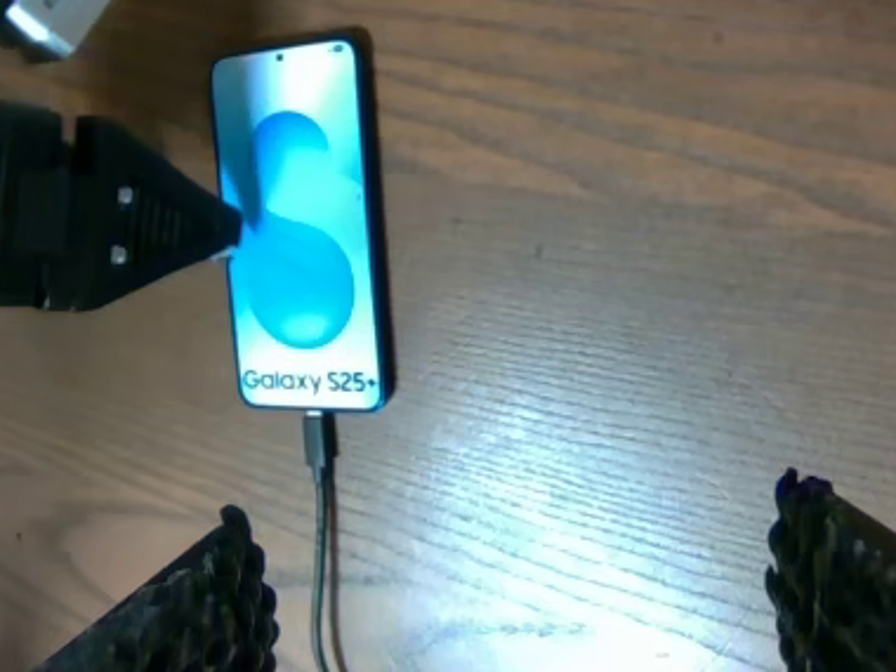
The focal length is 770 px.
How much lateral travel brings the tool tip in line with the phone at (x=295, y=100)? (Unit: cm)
I'd say 8.5 cm to the left.
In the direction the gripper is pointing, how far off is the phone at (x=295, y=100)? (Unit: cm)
Still 25.0 cm.
